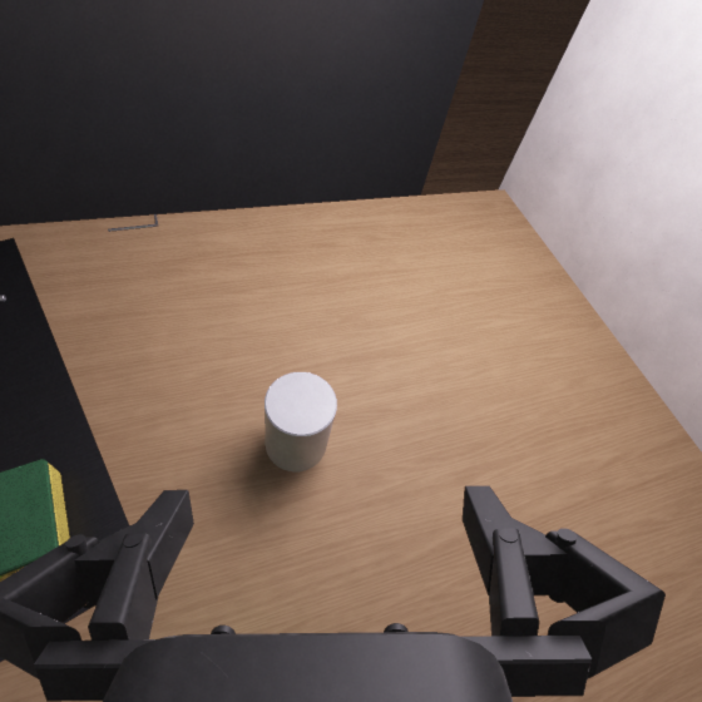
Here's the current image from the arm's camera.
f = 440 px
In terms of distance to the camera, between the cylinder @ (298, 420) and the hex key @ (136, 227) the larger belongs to the hex key.
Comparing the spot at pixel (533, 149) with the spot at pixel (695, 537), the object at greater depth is the spot at pixel (533, 149).
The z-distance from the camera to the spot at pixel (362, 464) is 399 mm.
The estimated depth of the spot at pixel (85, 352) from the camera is 421 mm.
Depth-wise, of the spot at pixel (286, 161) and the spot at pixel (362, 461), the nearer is the spot at pixel (362, 461).
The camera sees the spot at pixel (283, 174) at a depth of 830 mm.
